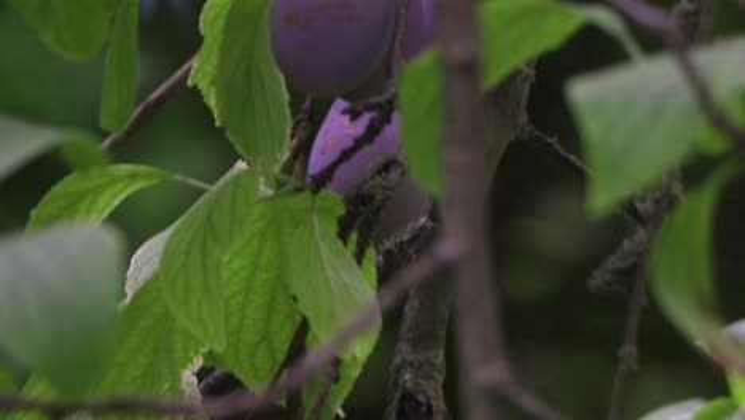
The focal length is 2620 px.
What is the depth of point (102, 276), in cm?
52.1
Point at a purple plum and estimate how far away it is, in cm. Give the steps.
Pixel: (344, 139)
Endpoints: (308, 171), (398, 123)
Span in the image = √((398 - 308)² + (171 - 123)²) = 102 px
Actual span ≈ 3.2 cm
Distance from the camera = focal length · actual span / span in the image = 2620 · 3.2 / 102 = 82.2 cm
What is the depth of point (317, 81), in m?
0.795
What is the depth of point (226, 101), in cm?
74.3
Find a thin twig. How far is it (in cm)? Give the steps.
Pixel: (150, 105)
Endpoints: (104, 148), (195, 59)
Span in the image = √((195 - 104)² + (148 - 59)²) = 127 px
Actual span ≈ 4.0 cm
Distance from the camera = focal length · actual span / span in the image = 2620 · 4.0 / 127 = 82.5 cm
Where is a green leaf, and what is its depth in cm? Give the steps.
Pixel: (260, 296)
Endpoints: (250, 387), (271, 199)
Span in the image = √((271 - 250)² + (387 - 199)²) = 189 px
Actual span ≈ 5.6 cm
Distance from the camera = focal length · actual span / span in the image = 2620 · 5.6 / 189 = 77.6 cm
